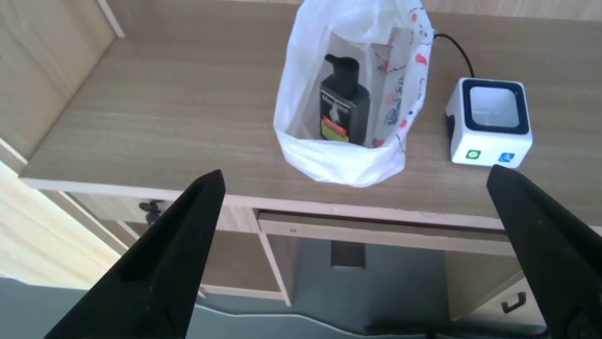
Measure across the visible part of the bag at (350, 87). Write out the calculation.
Actual size ≈ 17.1 cm
Edge pixels: (281, 77), (423, 98)
Size in the image = √((423 - 281)² + (98 - 77)²) = 144 px
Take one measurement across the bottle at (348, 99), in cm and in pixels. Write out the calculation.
Actual size ≈ 6.0 cm
Edge pixels: (321, 98), (369, 101)
Size in the image = √((369 - 321)² + (101 - 98)²) = 48 px
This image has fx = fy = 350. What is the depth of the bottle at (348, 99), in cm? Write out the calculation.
Distance from the camera = focal length · actual size / size in the image = 350 · 6.0 / 48 = 43.8 cm
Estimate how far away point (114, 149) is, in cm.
49.0
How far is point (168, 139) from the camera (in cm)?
49.9
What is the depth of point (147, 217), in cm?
51.6
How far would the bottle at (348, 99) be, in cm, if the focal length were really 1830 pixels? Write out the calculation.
Distance from the camera = focal length · actual size / size in the image = 1830 · 6.0 / 48 = 228.8 cm
